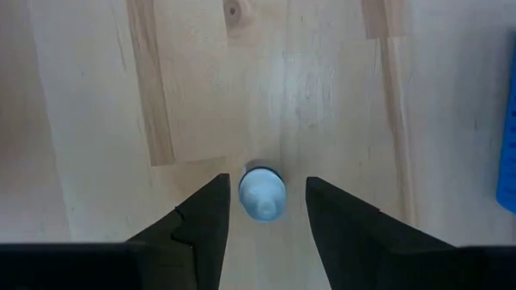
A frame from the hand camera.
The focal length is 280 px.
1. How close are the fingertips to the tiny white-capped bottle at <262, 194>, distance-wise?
0.4 centimeters.
